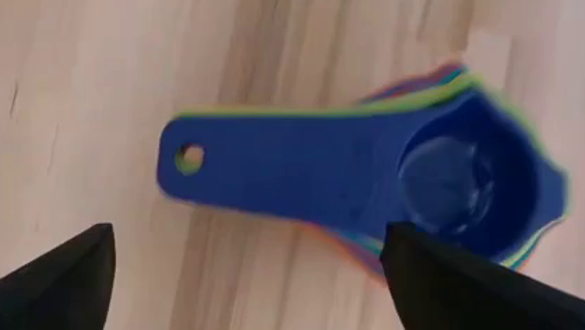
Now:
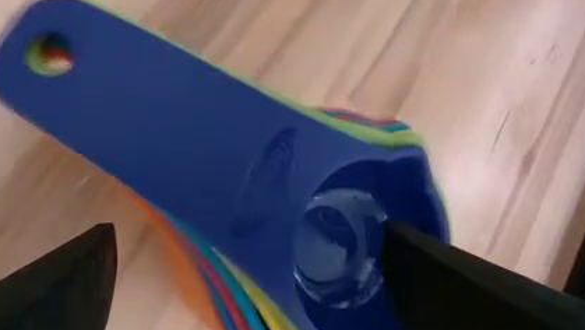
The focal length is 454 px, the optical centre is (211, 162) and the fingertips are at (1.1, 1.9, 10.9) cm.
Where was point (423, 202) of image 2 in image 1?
[498, 128]
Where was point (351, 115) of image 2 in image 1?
[408, 84]
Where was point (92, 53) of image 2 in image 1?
[213, 145]
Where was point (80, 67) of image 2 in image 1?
[210, 157]
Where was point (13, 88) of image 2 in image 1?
[178, 188]
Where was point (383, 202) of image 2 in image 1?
[465, 137]
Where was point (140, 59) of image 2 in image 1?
[243, 134]
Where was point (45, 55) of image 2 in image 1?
[187, 159]
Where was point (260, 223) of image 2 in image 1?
[366, 201]
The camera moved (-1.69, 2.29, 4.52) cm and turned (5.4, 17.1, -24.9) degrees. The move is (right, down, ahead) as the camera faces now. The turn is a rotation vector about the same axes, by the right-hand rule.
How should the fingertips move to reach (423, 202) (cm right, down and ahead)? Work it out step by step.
In image 1: (498, 128)
Lens distortion: small
Without the rotation = (498, 128) rotated by (-5.4, -17.1, 24.9) degrees = (320, 254)
Parallax in x = 320 - 423 = -103 px
Pixels from centre = 320 - 211 = 109 px
Depth = (focal length × move right - pixels from centre × move ahead) / parallax = (454 × (-1.69) - 109 × 4.52) / (-103) = (-767.26 - 492.68) / (-103) = -1259.94 / (-103) = 12.2 cm
Right of the camera = (x - centre x) × depth / focal length = (423 - 211) × 12.2 / 454 = 5.7 cm
Down from the camera = (y - centre y) × depth / focal length = (202 - 162) × 12.2 / 454 = 1.1 cm
Offset = (right, down, depth) - fingertips = (5.7, 1.1, 12.2) - (1.1, 1.9, 10.9) = (4.6, -0.8, 1.3) cm
Between the fingers? maybe
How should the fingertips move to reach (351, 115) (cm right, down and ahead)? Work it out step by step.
In image 1: (408, 84)
Lens distortion: small
Without the rotation = (408, 84) rotated by (-5.4, -17.1, 24.9) degrees = (269, 186)
Parallax in x = 269 - 351 = -82 px
Pixels from centre = 269 - 211 = 58 px
Depth = (focal length × move right - pixels from centre × move ahead) / parallax = (454 × (-1.69) - 58 × 4.52) / (-82) = (-767.26 - 262.16) / (-82) = -1029.42 / (-82) = 12.6 cm
Right of the camera = (x - centre x) × depth / focal length = (351 - 211) × 12.6 / 454 = 3.9 cm
Down from the camera = (y - centre y) × depth / focal length = (115 - 162) × 12.6 / 454 = -1.3 cm
Offset = (right, down, depth) - fingertips = (3.9, -1.3, 12.6) - (1.1, 1.9, 10.9) = (2.8, -3.2, 1.7) cm
Between the fingers? no
